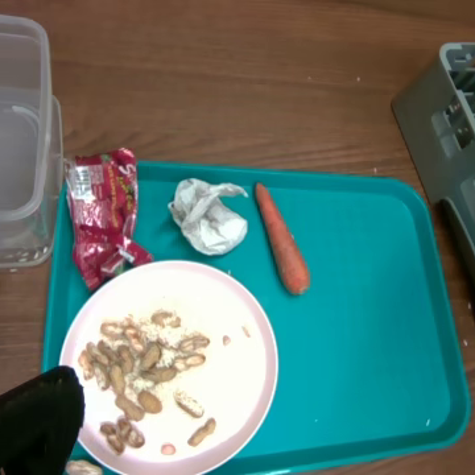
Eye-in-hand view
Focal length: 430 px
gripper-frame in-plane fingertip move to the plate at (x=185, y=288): left: 10 cm, down: 15 cm
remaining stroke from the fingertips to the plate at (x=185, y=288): 28 cm
